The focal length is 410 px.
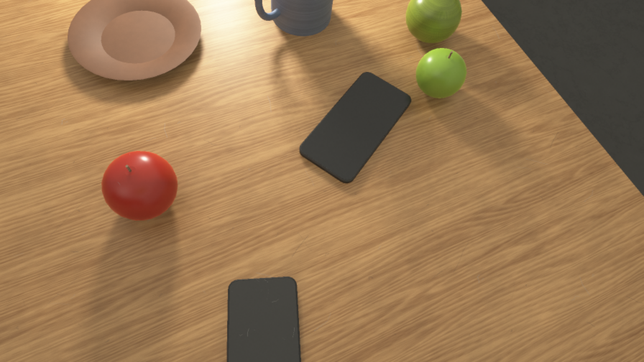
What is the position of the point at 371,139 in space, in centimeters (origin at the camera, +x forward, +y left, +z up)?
(51.4, -6.2, 5.1)

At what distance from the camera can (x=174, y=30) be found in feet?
1.864

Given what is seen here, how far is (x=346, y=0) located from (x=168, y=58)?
278 millimetres

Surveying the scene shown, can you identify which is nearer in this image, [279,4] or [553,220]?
[553,220]

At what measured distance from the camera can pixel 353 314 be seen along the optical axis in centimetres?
42.8

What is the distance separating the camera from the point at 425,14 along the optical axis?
0.550 meters

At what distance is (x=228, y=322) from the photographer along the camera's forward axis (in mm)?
407

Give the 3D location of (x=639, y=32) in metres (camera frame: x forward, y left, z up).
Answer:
(1.817, -1.393, 0.651)

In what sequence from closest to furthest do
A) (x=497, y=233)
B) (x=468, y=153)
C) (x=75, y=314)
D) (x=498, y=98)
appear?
(x=75, y=314) < (x=497, y=233) < (x=468, y=153) < (x=498, y=98)

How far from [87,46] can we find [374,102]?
0.378m

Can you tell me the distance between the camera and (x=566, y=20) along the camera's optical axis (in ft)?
5.939

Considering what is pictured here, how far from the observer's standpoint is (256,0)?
0.520m

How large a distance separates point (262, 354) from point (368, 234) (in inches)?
6.61

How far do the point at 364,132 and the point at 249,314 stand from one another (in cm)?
25.3

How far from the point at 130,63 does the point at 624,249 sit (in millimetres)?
649

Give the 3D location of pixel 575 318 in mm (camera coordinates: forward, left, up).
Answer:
(446, -273, -148)

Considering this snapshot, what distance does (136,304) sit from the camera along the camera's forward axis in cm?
41.4

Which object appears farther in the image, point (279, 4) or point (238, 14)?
point (238, 14)

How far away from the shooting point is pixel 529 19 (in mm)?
1792

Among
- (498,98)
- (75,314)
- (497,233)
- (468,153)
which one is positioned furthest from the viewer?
(498,98)

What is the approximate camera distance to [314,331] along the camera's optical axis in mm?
417

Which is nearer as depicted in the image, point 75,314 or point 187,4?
point 75,314

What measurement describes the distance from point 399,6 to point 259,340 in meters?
0.512
